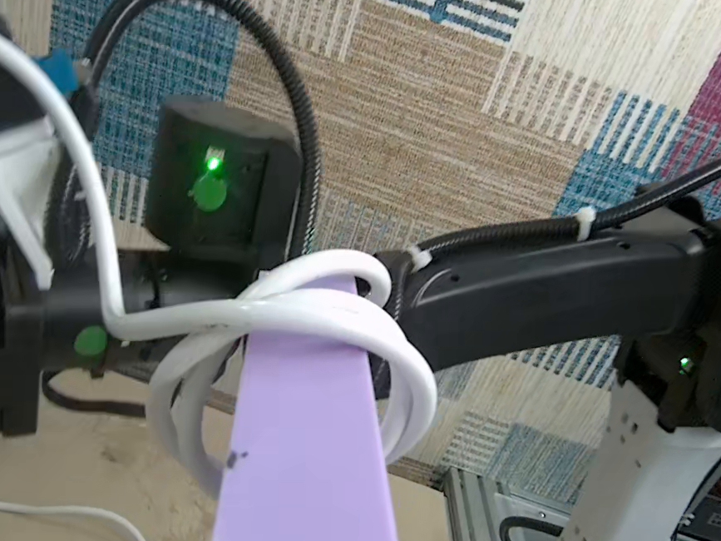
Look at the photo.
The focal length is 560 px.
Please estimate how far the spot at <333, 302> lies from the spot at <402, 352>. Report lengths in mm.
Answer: I get 22 mm.
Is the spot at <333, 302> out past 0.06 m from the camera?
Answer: Yes
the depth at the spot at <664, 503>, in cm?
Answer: 40.7 cm from the camera.
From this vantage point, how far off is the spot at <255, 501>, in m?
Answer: About 0.095 m from the camera.
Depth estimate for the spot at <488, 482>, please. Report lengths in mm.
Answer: Looks like 782 mm.
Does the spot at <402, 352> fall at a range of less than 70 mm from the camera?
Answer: No
